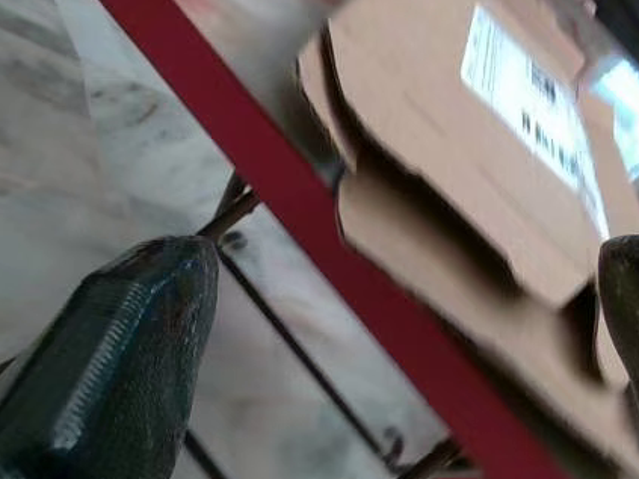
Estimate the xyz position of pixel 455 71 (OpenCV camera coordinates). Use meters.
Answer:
(0.048, -0.060, 0.215)

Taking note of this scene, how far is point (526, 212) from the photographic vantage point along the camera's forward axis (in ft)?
0.58

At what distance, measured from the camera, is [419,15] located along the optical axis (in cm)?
22.8

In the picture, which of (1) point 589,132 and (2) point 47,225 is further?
(2) point 47,225

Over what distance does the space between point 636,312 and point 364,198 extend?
72 millimetres

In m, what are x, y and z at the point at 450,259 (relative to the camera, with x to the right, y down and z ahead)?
(0.033, 0.005, 0.154)

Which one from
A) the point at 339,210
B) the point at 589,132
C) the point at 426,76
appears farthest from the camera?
the point at 589,132

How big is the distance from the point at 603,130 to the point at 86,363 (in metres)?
0.34

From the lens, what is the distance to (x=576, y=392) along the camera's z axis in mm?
158

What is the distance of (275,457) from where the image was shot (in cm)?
95.2

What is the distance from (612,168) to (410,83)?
17.5 cm

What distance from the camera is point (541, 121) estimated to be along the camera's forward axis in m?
0.25

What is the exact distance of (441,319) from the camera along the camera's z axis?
0.14m

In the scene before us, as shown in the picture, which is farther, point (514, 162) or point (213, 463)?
point (213, 463)

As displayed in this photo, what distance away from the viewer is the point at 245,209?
71.0 centimetres

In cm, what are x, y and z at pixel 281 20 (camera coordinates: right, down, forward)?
(-1.2, -6.8, 19.0)

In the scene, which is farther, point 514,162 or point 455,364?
point 514,162

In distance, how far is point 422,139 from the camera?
16.0 cm

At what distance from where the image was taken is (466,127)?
0.615 ft

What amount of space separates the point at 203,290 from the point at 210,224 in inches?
25.63

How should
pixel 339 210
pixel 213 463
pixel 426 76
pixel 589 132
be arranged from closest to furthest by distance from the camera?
pixel 339 210 → pixel 426 76 → pixel 589 132 → pixel 213 463

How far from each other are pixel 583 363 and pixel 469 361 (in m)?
0.05

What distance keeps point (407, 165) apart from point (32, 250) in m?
0.91
